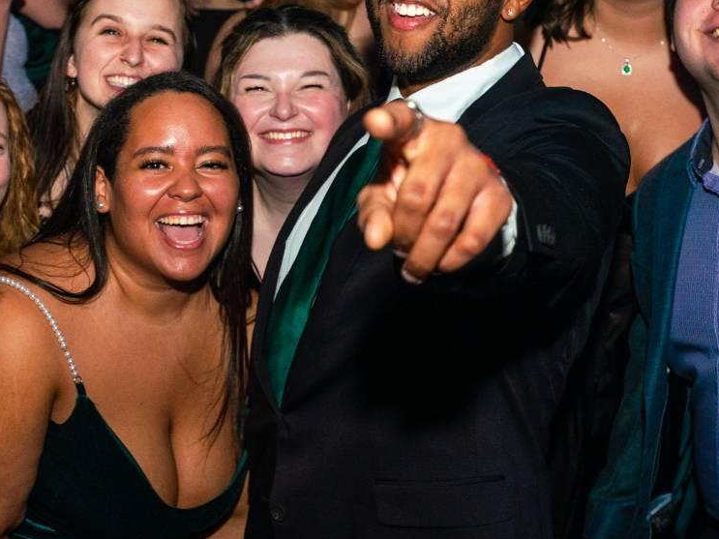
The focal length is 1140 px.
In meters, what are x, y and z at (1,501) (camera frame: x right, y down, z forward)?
(-0.54, 0.35, 1.71)

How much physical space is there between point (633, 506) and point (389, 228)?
138cm

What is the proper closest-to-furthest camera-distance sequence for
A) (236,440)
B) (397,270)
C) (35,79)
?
(397,270) → (236,440) → (35,79)

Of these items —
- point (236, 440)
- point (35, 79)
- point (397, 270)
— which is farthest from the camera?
point (35, 79)

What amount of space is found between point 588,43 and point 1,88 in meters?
1.36

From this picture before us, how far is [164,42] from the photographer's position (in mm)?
2548

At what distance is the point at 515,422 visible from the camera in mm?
1663

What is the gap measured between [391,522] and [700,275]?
0.72 m

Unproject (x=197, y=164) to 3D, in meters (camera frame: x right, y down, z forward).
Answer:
(-0.26, -0.17, 1.79)

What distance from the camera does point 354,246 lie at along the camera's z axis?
162 centimetres

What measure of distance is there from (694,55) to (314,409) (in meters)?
0.86

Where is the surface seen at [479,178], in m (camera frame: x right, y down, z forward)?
(0.11, -0.08, 1.05)

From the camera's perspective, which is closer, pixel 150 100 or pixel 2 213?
pixel 150 100

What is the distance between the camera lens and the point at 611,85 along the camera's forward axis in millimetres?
2673

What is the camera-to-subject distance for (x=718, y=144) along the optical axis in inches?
78.6

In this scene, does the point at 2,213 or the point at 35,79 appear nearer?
the point at 2,213

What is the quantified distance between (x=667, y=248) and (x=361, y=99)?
72 centimetres

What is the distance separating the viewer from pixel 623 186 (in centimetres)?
151

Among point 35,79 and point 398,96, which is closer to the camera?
point 398,96

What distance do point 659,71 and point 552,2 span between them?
11.8 inches

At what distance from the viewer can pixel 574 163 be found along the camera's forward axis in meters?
1.45

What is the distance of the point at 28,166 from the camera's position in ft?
7.46

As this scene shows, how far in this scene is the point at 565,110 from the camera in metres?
1.60
